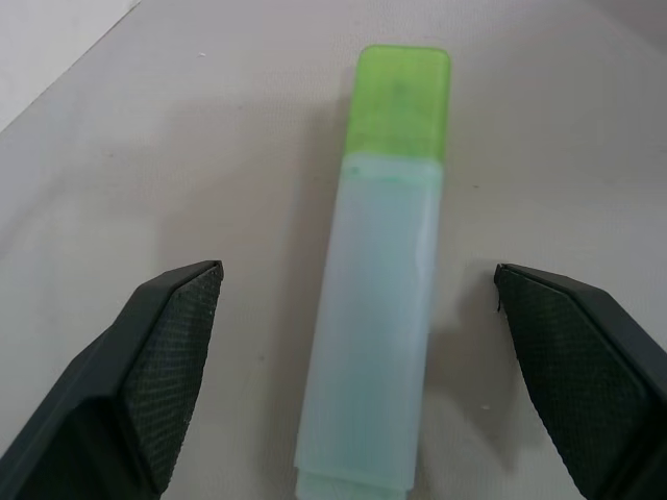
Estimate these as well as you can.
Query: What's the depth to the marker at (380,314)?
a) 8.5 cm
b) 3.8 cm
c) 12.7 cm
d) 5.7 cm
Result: a
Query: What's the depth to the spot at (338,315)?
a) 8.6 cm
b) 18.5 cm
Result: a
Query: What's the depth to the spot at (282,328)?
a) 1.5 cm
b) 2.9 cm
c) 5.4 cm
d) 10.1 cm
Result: d
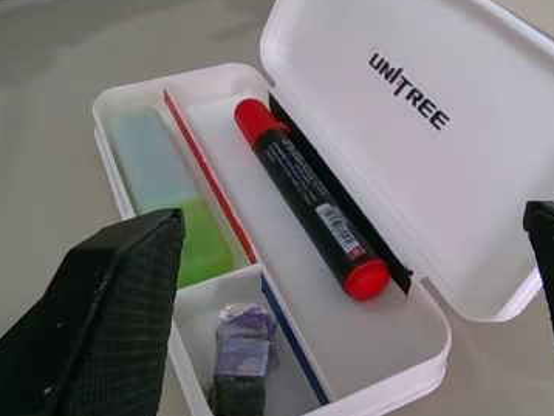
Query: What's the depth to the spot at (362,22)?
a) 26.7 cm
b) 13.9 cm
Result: a
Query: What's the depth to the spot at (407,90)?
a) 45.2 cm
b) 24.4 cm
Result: b
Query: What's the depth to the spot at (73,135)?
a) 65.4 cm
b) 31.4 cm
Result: b
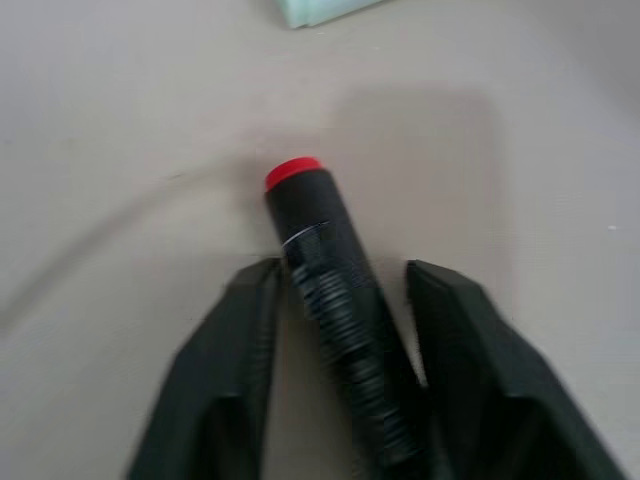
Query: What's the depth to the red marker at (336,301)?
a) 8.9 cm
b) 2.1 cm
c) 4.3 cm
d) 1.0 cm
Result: a
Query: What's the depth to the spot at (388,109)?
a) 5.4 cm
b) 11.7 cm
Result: b
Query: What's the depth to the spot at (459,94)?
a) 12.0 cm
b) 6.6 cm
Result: a
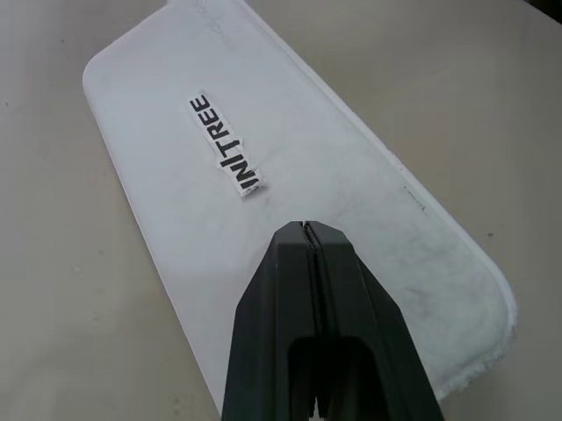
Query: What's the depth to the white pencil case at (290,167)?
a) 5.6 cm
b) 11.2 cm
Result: b
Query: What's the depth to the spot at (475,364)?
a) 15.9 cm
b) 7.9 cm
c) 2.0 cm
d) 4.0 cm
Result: b
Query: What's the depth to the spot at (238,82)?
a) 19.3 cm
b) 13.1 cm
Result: b
